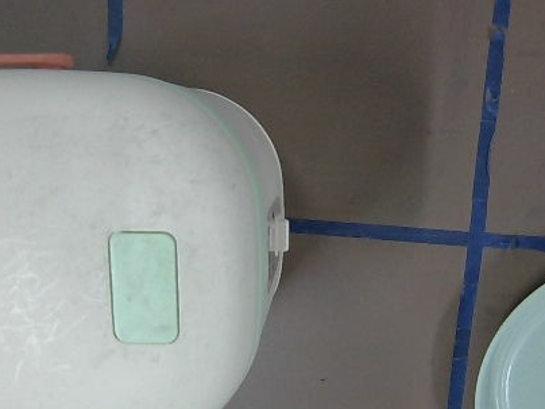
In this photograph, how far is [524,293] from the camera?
40.6cm

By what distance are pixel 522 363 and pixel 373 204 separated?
14.6 centimetres

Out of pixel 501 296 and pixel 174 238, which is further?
pixel 501 296

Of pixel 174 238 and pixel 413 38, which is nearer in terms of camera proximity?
pixel 174 238

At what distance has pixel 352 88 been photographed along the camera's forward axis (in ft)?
1.318

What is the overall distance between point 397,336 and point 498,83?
18.0 cm

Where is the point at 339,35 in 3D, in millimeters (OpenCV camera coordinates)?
(42, -107, 398)

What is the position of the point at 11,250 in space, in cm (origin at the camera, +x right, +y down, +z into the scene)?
(-10.0, 1.8, 24.6)

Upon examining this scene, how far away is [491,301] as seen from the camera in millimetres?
410

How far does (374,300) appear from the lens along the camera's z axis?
42.1cm

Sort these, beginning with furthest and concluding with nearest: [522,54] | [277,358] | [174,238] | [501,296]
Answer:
[277,358] > [501,296] > [522,54] > [174,238]

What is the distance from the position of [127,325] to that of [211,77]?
213mm

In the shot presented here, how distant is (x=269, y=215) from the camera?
29.3 centimetres

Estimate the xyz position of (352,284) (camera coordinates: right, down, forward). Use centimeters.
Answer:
(5.5, 5.4, 42.1)

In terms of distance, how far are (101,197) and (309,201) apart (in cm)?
19.8

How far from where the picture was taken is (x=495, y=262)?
40.5 cm

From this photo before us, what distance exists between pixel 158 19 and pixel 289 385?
26.3cm

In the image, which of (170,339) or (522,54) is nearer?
(170,339)

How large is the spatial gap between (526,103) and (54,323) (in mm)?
303

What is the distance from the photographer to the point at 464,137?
396 millimetres

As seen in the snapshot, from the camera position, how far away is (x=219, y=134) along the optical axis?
0.826 ft

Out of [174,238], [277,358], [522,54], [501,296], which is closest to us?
[174,238]

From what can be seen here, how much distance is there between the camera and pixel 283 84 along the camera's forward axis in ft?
1.337
